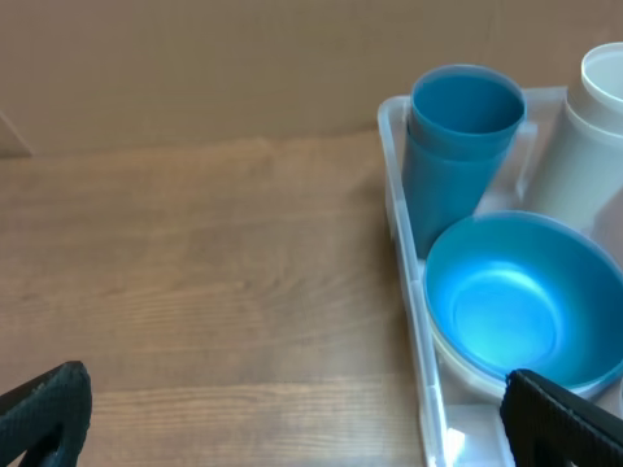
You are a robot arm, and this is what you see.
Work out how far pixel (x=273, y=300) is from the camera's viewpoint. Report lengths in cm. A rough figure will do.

48 cm.

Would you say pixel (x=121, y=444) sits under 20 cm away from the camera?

No.

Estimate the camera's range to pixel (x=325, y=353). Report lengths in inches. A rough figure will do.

17 in.

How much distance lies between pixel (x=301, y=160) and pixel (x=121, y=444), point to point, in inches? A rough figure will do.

16 in.

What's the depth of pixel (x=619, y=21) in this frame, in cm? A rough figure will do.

53 cm.

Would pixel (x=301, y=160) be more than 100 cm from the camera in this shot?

No.

